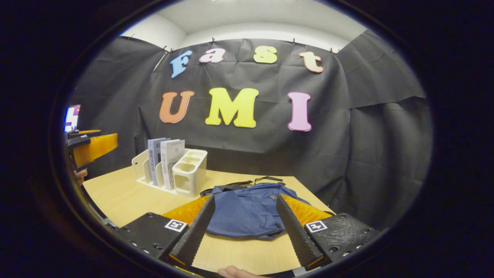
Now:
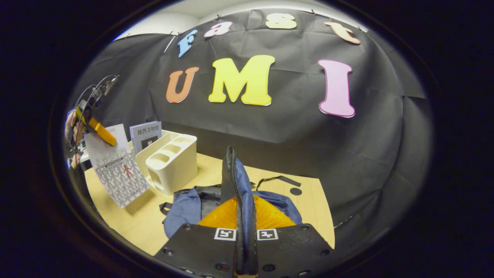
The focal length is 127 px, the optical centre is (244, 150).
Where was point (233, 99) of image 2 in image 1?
[227, 123]
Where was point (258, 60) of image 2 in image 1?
[246, 93]
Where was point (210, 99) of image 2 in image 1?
[206, 122]
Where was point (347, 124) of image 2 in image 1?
[307, 135]
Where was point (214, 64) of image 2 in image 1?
[210, 91]
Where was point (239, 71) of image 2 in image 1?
[232, 100]
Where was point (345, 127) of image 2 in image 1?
[307, 137]
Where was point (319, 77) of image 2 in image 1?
[288, 105]
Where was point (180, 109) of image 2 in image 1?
[176, 128]
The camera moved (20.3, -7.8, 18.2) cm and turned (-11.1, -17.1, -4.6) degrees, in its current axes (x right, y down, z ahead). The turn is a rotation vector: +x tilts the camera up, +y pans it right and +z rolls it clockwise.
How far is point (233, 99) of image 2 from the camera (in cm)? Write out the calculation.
Match in image 1: (227, 123)
Lens distortion: too large to triangulate
Estimated depth ≈ 58.9 cm
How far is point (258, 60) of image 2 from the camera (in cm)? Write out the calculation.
Match in image 1: (246, 93)
Lens distortion: too large to triangulate
Estimated depth ≈ 47.7 cm
